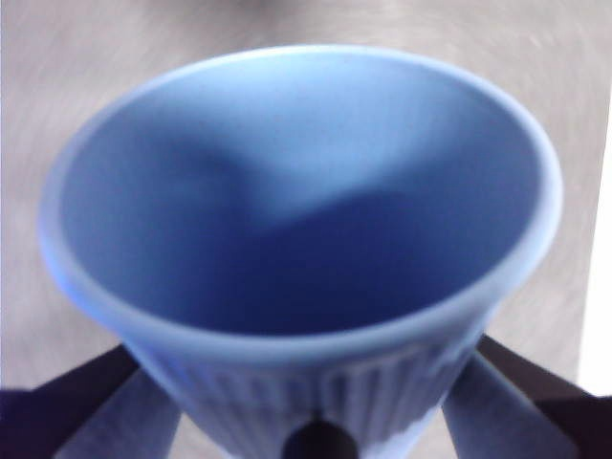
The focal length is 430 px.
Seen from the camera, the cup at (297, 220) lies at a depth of 12.7 centimetres.
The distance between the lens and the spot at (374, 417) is 7.4 centimetres.
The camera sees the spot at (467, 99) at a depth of 9.0 centimetres.
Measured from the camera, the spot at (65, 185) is 7.0 centimetres away.
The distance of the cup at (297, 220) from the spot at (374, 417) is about 6.6 centimetres.
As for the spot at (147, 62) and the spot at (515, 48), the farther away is the spot at (515, 48).
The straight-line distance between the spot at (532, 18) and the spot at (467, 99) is 38.8 centimetres.
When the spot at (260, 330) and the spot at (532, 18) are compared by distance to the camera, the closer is the spot at (260, 330).
